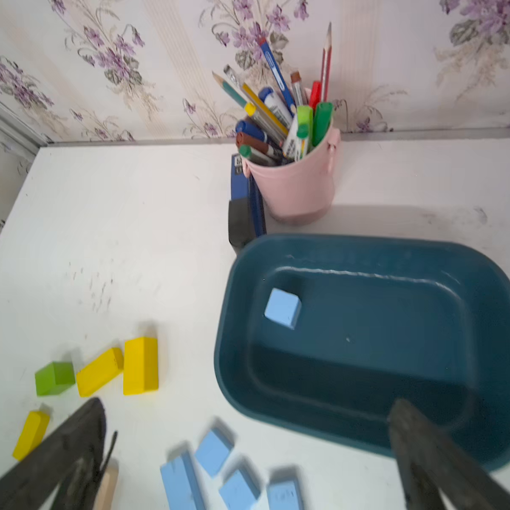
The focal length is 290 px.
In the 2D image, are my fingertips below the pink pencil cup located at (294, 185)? Yes.
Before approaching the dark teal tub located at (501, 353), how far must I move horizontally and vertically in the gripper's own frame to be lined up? The in-plane displacement from the gripper axis to the dark teal tub located at (501, 353) amounts to 20.1 centimetres to the right and 8.1 centimetres down.
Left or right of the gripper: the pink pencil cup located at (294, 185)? My answer: right.
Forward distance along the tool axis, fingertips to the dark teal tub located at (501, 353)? The dark teal tub located at (501, 353) is 11.1 centimetres ahead.
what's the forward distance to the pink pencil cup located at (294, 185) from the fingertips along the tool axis About 23.1 centimetres.
